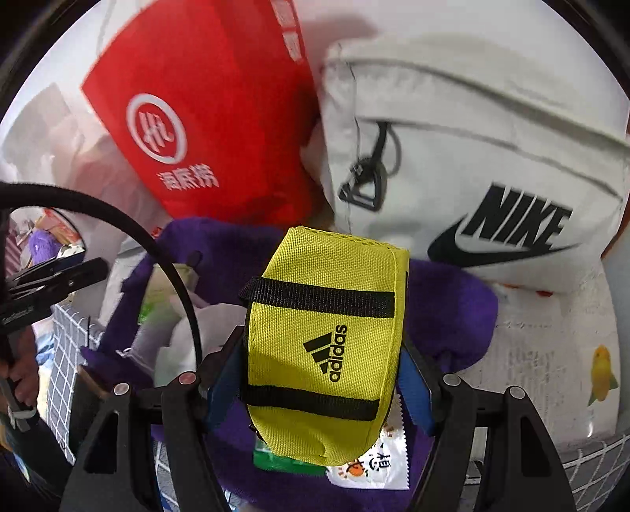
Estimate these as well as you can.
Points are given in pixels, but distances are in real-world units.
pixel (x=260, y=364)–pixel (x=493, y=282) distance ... 7.8 inches
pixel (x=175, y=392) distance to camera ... 2.4 inches
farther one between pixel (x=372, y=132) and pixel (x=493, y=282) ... Pixel (x=493, y=282)
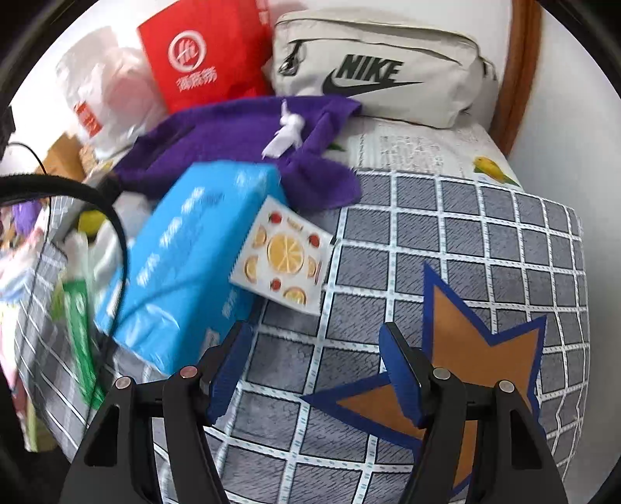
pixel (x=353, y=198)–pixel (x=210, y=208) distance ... 4.8 inches
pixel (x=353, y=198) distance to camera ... 8.0 inches
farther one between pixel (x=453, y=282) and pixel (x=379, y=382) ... Pixel (x=453, y=282)
